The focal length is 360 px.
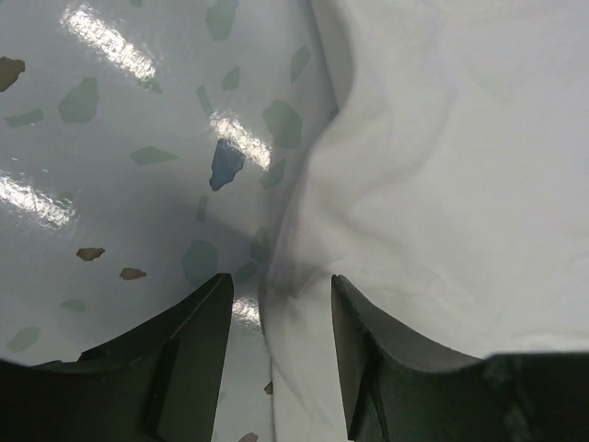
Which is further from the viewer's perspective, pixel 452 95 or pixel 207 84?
pixel 452 95

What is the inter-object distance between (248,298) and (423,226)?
9.5 cm

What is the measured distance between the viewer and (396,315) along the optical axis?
0.622ft

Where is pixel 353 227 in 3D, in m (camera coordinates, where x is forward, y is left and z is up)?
(0.168, -0.025, -0.002)

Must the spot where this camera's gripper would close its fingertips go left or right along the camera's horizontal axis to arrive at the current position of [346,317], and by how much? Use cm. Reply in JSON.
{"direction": "right", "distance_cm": 2.2}

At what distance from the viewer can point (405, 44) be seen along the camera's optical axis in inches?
6.15

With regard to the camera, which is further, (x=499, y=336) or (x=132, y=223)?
(x=499, y=336)

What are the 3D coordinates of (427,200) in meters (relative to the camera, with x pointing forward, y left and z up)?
(0.180, -0.064, 0.012)

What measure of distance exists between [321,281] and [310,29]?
4.22 inches

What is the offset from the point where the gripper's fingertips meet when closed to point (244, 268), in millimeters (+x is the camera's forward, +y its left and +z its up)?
(5, 16, 6)

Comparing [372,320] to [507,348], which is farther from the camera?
[507,348]

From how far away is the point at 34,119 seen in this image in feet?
0.377

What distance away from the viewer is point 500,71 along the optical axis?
17.8 centimetres

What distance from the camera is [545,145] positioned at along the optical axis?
7.93 inches

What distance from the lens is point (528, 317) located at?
232 millimetres

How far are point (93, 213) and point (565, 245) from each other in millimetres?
266

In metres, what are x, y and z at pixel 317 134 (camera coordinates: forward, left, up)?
(0.151, -0.007, 0.037)

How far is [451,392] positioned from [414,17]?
0.160m

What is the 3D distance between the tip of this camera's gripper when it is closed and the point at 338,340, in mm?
35

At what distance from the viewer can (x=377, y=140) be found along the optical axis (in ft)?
0.531

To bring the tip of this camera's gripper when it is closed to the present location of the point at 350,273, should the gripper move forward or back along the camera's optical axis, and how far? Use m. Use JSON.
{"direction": "forward", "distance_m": 0.024}

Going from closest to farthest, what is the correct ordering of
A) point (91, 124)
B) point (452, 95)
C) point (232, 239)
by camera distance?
point (91, 124) < point (232, 239) < point (452, 95)

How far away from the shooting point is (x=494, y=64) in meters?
0.176

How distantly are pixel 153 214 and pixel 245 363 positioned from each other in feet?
0.260

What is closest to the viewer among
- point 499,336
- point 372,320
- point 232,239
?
point 372,320

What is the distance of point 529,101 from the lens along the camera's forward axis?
0.190 metres

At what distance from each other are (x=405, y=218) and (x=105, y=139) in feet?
0.439
